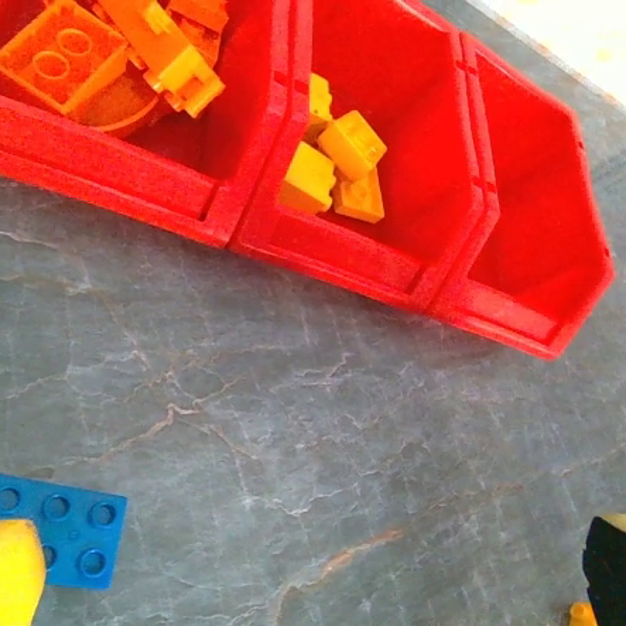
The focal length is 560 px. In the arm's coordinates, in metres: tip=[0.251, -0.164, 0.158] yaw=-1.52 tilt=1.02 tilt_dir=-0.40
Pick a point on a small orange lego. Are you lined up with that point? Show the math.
Small orange lego: at (348, 142)
Where the gripper would land, going straight down: (100, 568)
Error right in the image ≈ 0.091 m
Error up in the image ≈ 0.212 m
Image right, in the arm's axes = (cos(yaw), sin(yaw)) = (cos(-1.52), sin(-1.52)) = (0.051, -0.999)
Image up, in the arm's axes = (-sin(yaw), cos(yaw)) = (0.999, 0.051)
Move = error right × image right + error up × image up = 0.091 × (0.051, -0.999) + 0.212 × (0.999, 0.051) = (0.216, -0.080) m
Target = tip + move = (0.251, -0.164) + (0.216, -0.080) = (0.467, -0.244) m
Length of the move = √(0.216² + (-0.080)²) = 0.230 m
Lined up (within 0.02 m)? 0.230 ≥ 0.02, so no
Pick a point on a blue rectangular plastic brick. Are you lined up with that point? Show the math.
Blue rectangular plastic brick: at (78, 522)
Where the gripper would land, going straight down: (100, 568)
Error right in the image ≈ -0.009 m
Error up in the image ≈ 0.015 m
Image right, in the arm's axes = (cos(yaw), sin(yaw)) = (cos(-1.52), sin(-1.52)) = (0.051, -0.999)
Image up, in the arm's axes = (-sin(yaw), cos(yaw)) = (0.999, 0.051)
Move = error right × image right + error up × image up = -0.009 × (0.051, -0.999) + 0.015 × (0.999, 0.051) = (0.015, 0.010) m
Target = tip + move = (0.251, -0.164) + (0.015, 0.010) = (0.266, -0.154) m
Length of the move = √(0.015² + 0.010²) = 0.018 m
Lined up (within 0.02 m)? 0.018 < 0.02, so yes
